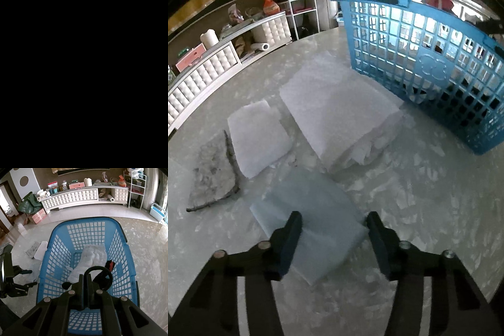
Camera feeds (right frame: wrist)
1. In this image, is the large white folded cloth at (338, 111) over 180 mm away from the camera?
No
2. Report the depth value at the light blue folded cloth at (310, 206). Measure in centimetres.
12.3 cm
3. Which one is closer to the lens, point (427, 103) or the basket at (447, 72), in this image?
The basket at (447, 72)
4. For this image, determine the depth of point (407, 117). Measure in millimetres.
163 mm
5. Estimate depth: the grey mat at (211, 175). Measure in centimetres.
13.7 cm
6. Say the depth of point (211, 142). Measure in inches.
6.2 in
